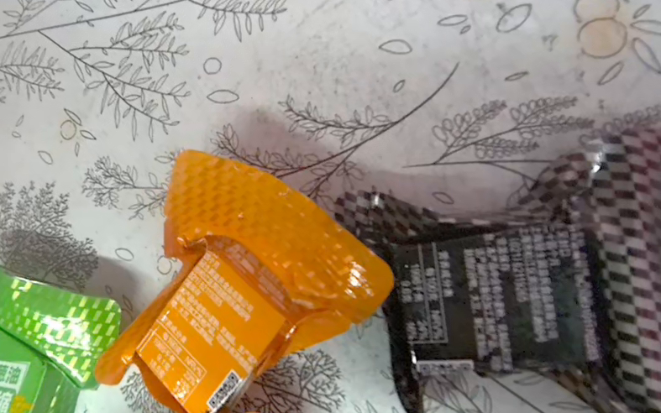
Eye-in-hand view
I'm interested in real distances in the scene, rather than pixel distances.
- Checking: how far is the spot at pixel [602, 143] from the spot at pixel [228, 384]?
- 11.5 cm
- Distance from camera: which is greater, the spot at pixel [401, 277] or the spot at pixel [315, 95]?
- the spot at pixel [315, 95]
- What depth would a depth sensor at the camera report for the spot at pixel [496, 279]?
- 15.8 cm
